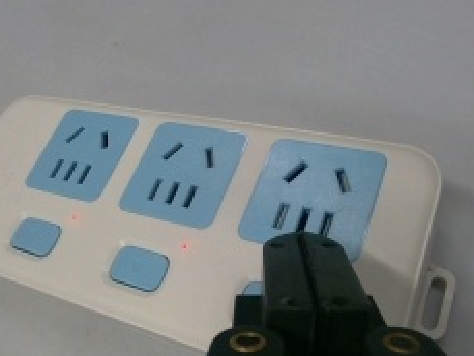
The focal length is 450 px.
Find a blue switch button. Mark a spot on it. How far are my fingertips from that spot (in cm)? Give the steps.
Where the fingertips would meet: at (287, 262), depth ≈ 11.2 cm
Blue switch button: at (137, 270), depth ≈ 12.9 cm
Forward = object depth - fingertip depth = 12.9 - 11.2 = 1.7 cm
Right of the fingertips ≈ -4.2 cm
Down from the fingertips ≈ 0.3 cm
Straight-line distance = √(forward² + right² + down²) = √(1.7² + (-4.2)² + 0.3²) = 4.5 cm
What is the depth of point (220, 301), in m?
0.118
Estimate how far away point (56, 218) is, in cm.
14.6
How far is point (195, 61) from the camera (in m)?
0.203
